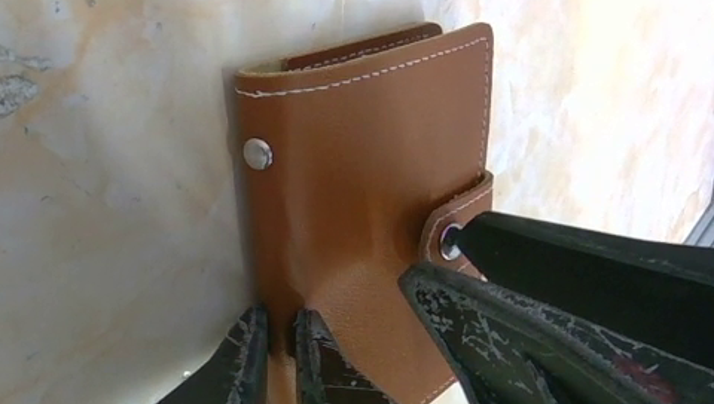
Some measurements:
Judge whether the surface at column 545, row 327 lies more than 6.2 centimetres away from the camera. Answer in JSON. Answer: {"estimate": true}
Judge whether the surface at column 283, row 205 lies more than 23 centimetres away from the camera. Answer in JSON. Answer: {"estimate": false}
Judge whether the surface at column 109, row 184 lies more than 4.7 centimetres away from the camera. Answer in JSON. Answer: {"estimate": true}
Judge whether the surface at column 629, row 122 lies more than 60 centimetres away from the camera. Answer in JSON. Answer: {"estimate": false}
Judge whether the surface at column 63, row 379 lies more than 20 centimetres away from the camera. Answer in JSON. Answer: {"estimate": false}
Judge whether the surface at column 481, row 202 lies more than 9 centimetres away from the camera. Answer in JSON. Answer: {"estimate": true}
